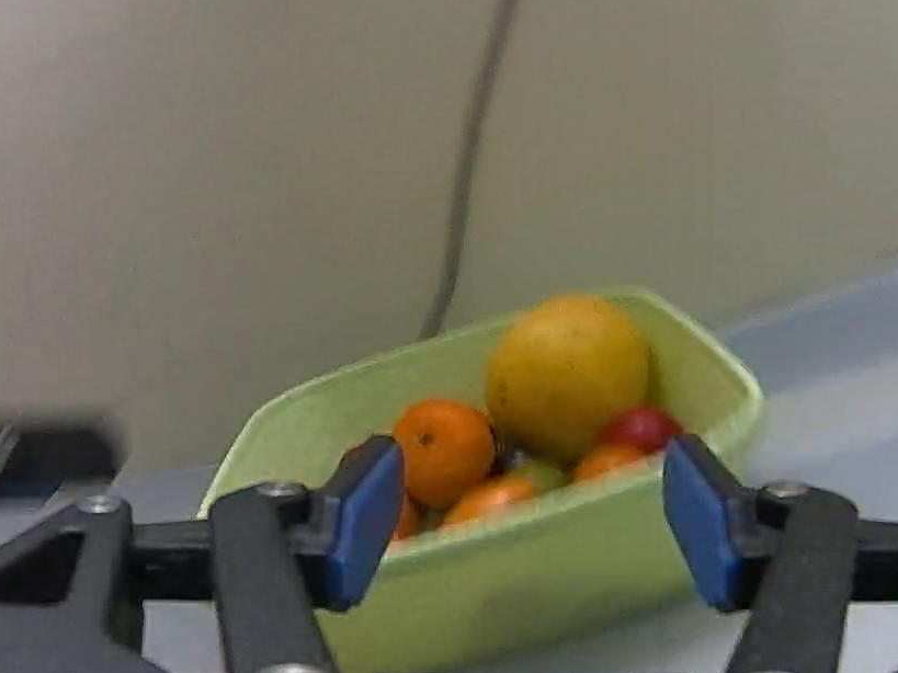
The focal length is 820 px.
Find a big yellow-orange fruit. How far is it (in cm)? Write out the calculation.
Pixel: (570, 366)
Edge pixels: (515, 320), (607, 423)
Size in pixels = sqrt((607 - 515)^2 + (423 - 320)^2) = 138 px
Real size ≈ 4.9 cm
Depth = focal length * real size / size in pixels = 820 * 4.9 / 138 = 29.1 cm
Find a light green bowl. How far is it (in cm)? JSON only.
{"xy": [582, 559], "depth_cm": 19.5}
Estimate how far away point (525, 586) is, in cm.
19.5
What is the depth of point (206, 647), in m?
0.24
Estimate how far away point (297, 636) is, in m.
0.06
